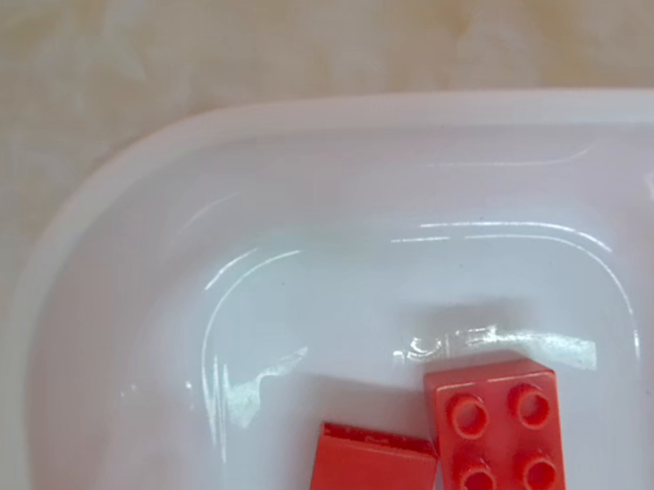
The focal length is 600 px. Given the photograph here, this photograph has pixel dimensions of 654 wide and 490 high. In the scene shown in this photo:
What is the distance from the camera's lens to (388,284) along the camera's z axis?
16.6 cm

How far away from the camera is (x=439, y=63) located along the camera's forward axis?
0.556 feet

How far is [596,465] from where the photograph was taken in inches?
6.38

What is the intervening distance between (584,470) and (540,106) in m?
0.110

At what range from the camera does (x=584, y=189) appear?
0.140 meters

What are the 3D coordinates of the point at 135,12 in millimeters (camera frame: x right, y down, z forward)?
(-49, -56, 174)

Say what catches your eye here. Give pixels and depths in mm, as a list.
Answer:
- white tub [469,113]: 103 mm

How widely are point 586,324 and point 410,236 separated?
55mm

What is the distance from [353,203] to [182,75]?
2.28 inches

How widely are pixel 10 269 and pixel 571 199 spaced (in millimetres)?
150

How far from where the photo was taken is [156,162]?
4.13 inches

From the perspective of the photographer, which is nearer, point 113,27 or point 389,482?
point 389,482

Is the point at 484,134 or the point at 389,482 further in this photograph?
the point at 389,482

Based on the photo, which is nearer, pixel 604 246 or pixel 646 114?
pixel 646 114

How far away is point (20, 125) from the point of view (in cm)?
17.4

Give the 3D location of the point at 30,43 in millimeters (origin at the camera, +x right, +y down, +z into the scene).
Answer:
(-76, -48, 174)

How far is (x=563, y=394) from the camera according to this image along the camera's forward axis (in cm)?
16.3

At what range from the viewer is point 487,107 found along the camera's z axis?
10.3 cm
